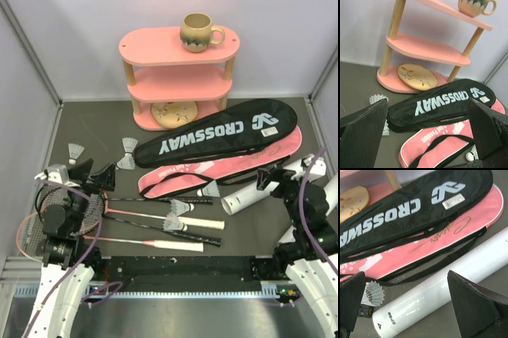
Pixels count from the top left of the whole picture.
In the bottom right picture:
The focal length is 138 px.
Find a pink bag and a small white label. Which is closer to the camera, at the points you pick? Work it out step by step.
Pink bag: pixel (473, 223), depth: about 36.9 cm
Small white label: pixel (452, 202), depth: about 41.1 cm
Depths: 36.9 < 41.1
Closer to the camera: pink bag
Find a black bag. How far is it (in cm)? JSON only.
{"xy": [396, 216], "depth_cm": 45.7}
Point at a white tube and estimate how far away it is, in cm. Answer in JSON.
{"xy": [434, 290], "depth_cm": 27.7}
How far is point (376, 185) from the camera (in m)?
0.55
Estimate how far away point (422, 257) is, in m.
0.37
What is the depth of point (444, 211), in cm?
40.5
